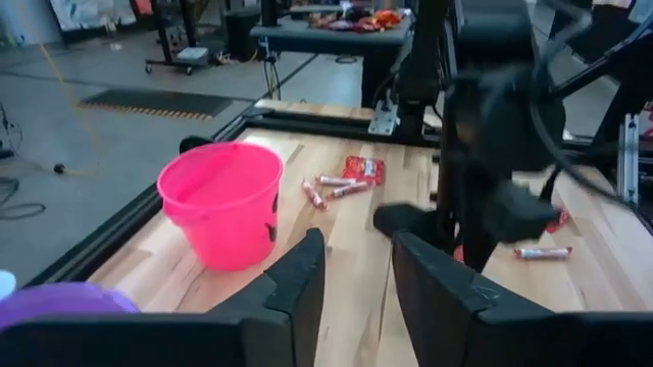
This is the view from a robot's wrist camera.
With 12 o'clock as straight ahead, which is closer to the direction of the purple bucket at (62,299) for a viewer at the camera looking where it looks: 3 o'clock or 9 o'clock? Return JSON. -> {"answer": "9 o'clock"}
Would the purple bucket at (62,299) be cut away before the middle if you cropped the photo bit by bit from its right side? Return JSON. -> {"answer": "no"}
